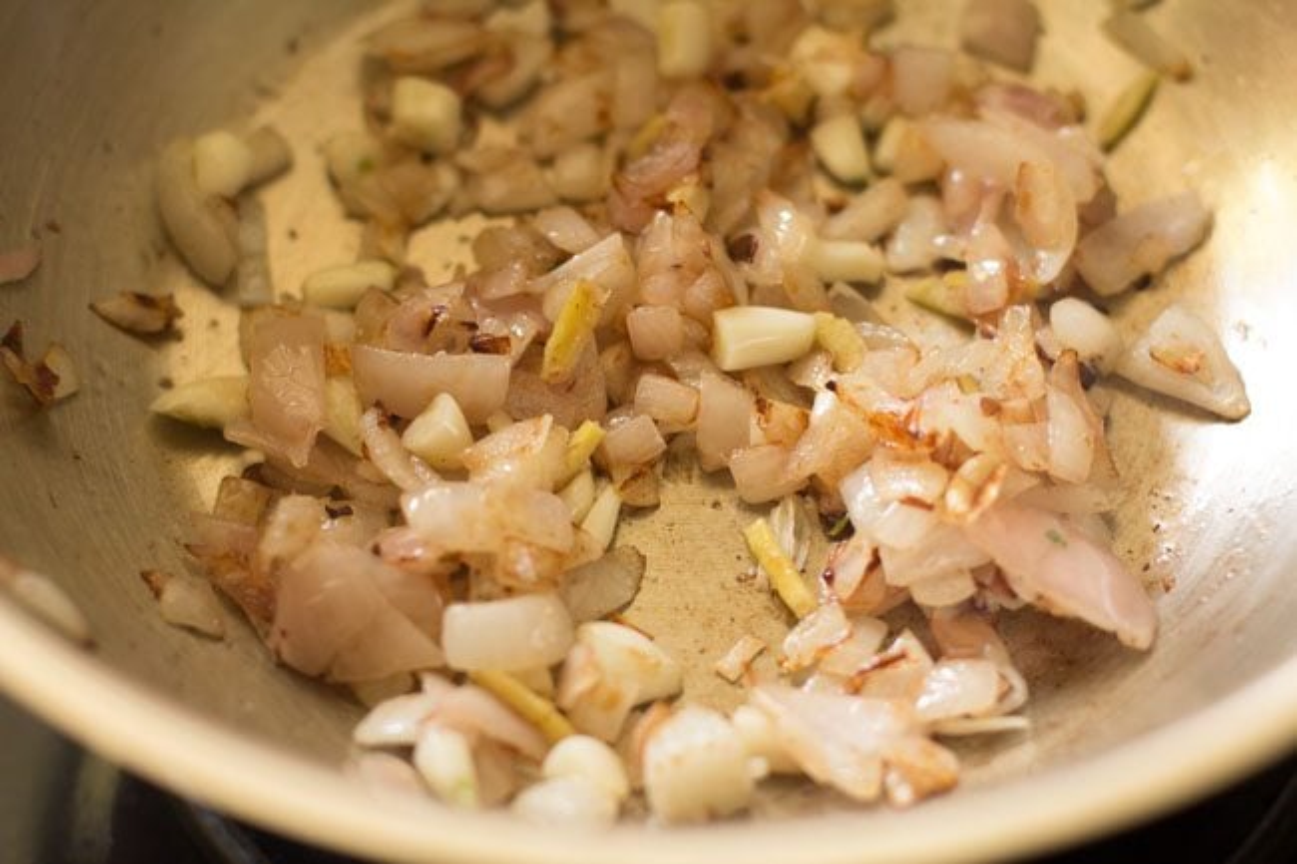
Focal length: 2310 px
1. how far away is the browned onion piece @ (138,312) from the camera in this shot
(Unit: mm) Reply in plain English.
Approximately 324 millimetres.
2. Can you tell me whether the chopped garlic @ (613,677) or the spot at (767,248) is closer to the camera? Reply in plain English.
Closer: the chopped garlic @ (613,677)
3. Taking 100 millimetres as the threshold, is the white onion slice @ (507,633) beyond it from the camera? Yes or no?
yes
4. Does the chopped onion @ (1066,571) or the spot at (1120,158) sit farther from the camera? Reply in plain English.
the spot at (1120,158)
5. What's the 3D distance the white onion slice @ (507,633) to the browned onion piece @ (138,312)? (Unit: mm) Reply in plain English.
Just about 80 millimetres.
6. Find the distance between the spot at (853,390) and the camera. (Unit: mm) Reply in plain English.
About 308 millimetres from the camera.
